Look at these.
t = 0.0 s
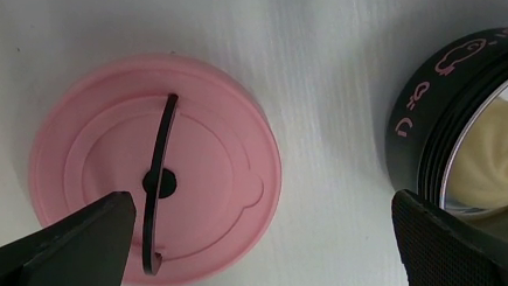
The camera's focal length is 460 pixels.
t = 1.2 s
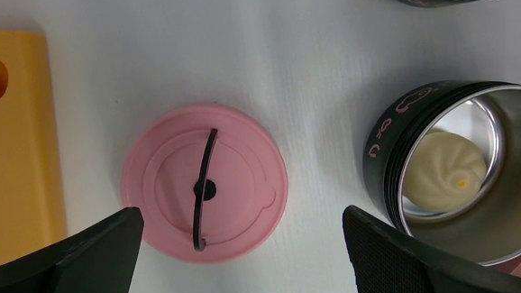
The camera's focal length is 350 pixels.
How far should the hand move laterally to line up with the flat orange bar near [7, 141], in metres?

0.156 m left, approximately.

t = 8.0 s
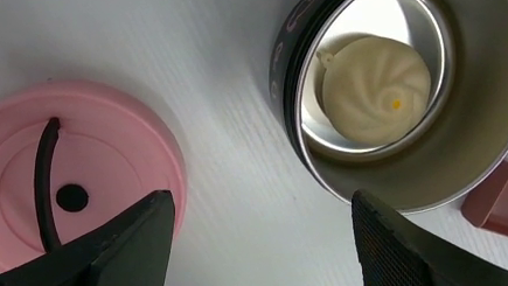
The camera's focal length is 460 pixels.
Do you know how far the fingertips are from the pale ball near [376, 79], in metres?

roughly 0.112 m

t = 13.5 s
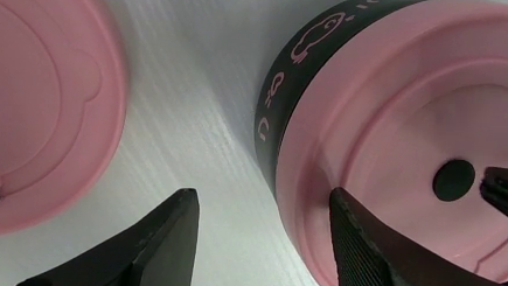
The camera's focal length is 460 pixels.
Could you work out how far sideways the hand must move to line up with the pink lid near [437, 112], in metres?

0.057 m right, more or less.

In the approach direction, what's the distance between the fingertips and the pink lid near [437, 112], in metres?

Roughly 0.020 m ahead of the tips.

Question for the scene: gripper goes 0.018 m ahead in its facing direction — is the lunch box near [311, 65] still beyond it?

yes

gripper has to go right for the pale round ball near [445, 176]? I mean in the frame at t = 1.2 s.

yes

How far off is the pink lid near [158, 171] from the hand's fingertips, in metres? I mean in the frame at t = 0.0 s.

I estimate 0.055 m.

